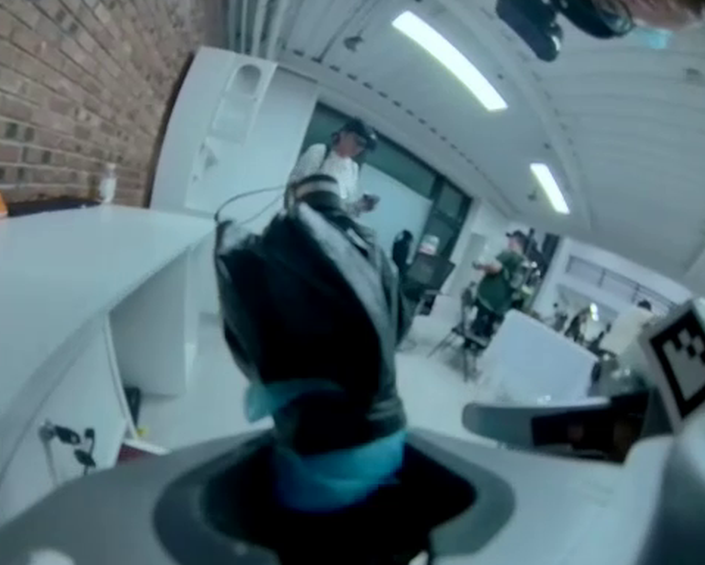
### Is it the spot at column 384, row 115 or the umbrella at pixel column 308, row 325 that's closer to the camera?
umbrella at pixel column 308, row 325

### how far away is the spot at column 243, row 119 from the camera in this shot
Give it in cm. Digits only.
123.3

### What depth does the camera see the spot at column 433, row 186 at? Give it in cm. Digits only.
398.9

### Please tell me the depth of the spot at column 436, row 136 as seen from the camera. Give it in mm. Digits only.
3212

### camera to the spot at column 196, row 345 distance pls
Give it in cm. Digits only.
100.6

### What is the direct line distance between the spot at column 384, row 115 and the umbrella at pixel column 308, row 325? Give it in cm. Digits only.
365.8

